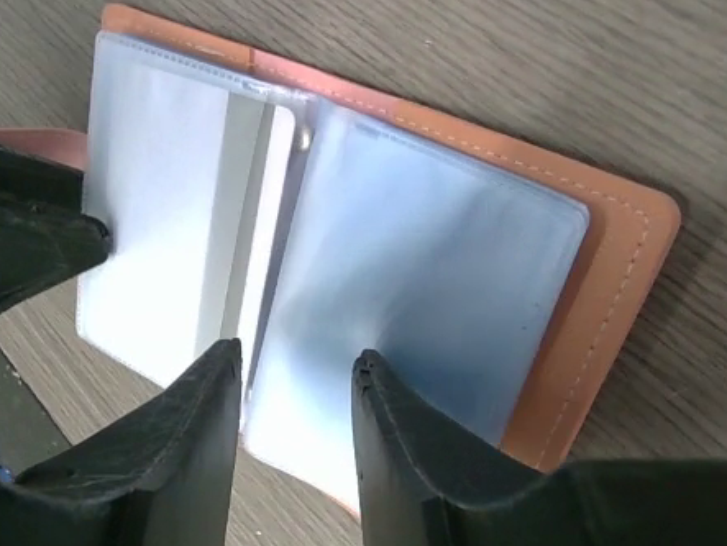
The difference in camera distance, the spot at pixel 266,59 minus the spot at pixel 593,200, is 0.03 metres.
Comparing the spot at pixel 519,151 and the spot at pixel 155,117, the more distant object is the spot at pixel 155,117.
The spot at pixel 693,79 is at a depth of 0.11 metres.
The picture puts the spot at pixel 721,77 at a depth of 0.11 metres.
